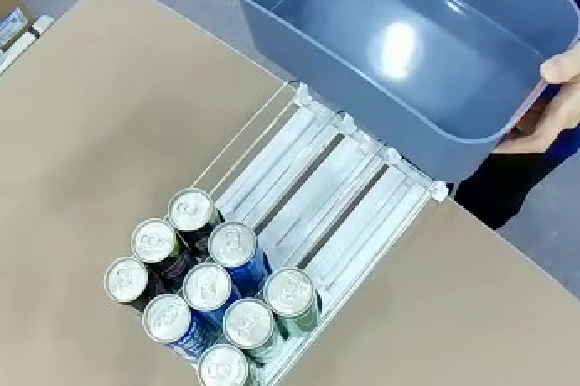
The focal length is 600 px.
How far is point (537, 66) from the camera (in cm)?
51.2
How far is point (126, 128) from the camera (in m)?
0.863
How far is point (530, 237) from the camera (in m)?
1.605
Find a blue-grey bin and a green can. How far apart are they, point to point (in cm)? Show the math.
Blue-grey bin: at (414, 27), depth ≈ 56.3 cm
Green can: at (292, 294), depth ≈ 60.4 cm
Offset in the image plane ≈ 29.5 cm
Depth offset = 60.4 - 56.3 = 4.1 cm
Total distance = √(offset in the image plane² + depth offset²) = √(29.5² + 4.1²) = 29.8 cm
